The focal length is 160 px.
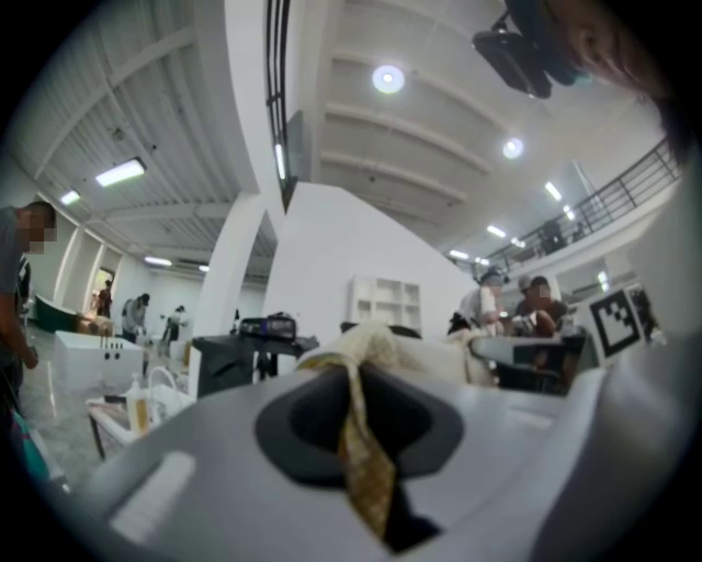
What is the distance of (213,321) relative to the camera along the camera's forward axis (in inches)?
39.71

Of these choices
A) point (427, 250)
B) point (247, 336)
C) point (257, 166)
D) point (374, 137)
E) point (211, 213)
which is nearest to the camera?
point (247, 336)

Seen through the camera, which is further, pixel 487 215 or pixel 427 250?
pixel 487 215

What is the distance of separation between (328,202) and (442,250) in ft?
20.61

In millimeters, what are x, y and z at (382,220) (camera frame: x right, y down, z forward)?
(559, -1110, 2851)

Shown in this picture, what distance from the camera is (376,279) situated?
2.19 metres

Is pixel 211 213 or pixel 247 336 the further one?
pixel 211 213

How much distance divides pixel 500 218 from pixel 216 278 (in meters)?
8.62

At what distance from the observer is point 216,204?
1766mm

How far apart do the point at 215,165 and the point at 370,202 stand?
557.8cm

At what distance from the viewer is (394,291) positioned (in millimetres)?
2374

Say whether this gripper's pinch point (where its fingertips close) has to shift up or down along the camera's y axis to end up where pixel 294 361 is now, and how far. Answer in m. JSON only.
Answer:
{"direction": "down", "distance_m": 0.342}

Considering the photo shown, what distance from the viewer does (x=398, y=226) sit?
113.65 inches

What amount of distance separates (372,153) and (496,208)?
509.2 cm

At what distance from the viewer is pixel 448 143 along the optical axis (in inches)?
142.42

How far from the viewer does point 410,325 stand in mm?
2225

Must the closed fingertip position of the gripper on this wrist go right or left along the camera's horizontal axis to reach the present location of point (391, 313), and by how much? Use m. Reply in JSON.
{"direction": "right", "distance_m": 0.547}

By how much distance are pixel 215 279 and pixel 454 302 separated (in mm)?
3308

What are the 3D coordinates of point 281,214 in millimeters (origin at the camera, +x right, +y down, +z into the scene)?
(-1005, -963, 2175)

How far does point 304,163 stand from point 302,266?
3.14 metres

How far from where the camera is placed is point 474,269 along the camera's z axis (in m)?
6.01

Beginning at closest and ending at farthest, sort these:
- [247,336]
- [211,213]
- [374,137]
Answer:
[247,336]
[211,213]
[374,137]

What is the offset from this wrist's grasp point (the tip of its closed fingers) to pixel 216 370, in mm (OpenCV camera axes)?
(-599, 338, 443)

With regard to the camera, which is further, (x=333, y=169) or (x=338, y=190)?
(x=333, y=169)

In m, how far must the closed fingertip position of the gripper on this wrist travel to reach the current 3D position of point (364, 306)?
2.04

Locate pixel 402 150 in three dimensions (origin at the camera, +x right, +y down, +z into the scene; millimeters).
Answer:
(1573, -4058, 4223)

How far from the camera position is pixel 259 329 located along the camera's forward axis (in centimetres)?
74.1
